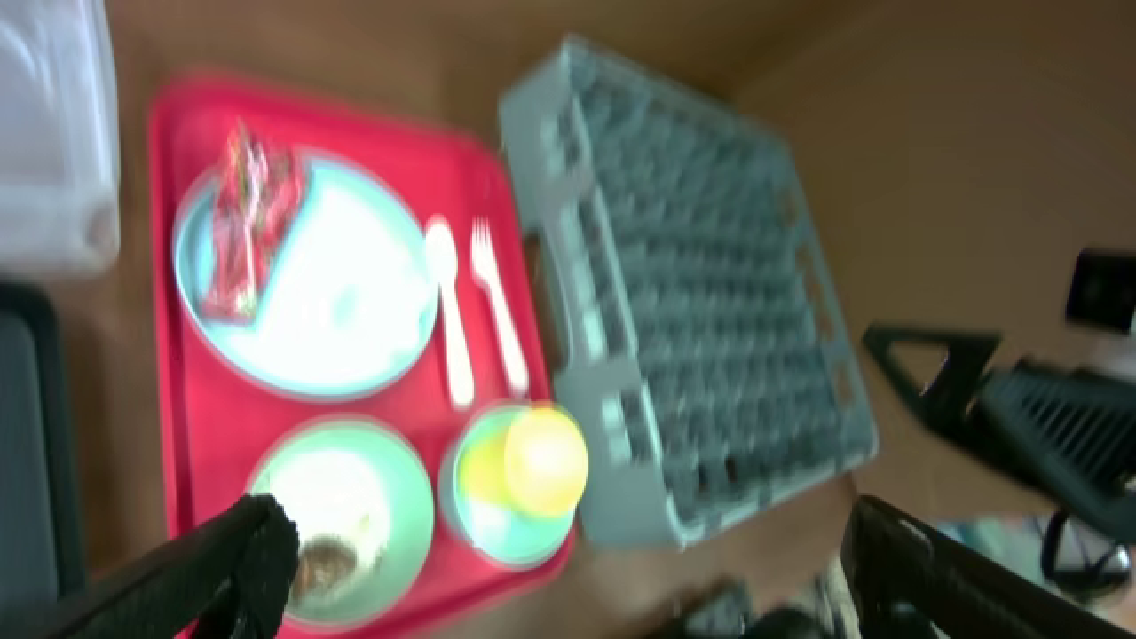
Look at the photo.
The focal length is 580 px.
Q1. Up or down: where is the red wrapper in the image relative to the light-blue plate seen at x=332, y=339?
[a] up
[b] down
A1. a

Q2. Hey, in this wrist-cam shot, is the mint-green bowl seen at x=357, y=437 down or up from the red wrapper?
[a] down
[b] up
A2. a

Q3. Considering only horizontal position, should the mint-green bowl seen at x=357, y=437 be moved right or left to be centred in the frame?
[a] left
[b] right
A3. b

